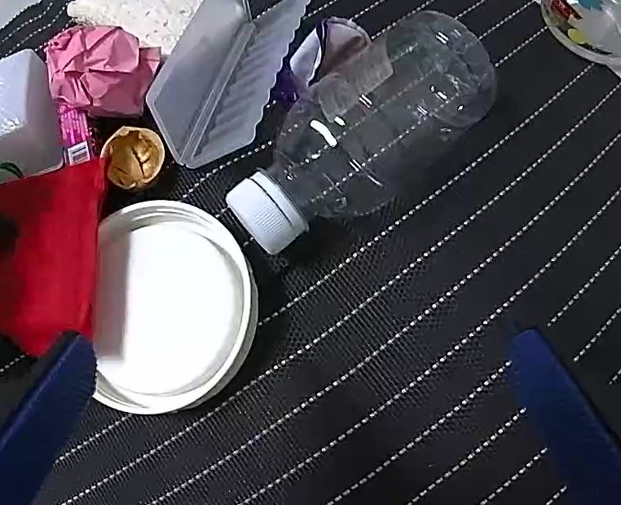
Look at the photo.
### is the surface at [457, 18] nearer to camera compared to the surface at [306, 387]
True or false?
False

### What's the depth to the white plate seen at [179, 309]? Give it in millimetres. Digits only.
213

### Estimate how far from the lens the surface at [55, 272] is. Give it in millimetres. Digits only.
215

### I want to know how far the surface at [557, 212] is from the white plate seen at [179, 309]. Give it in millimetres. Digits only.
181

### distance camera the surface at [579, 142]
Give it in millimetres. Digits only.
232

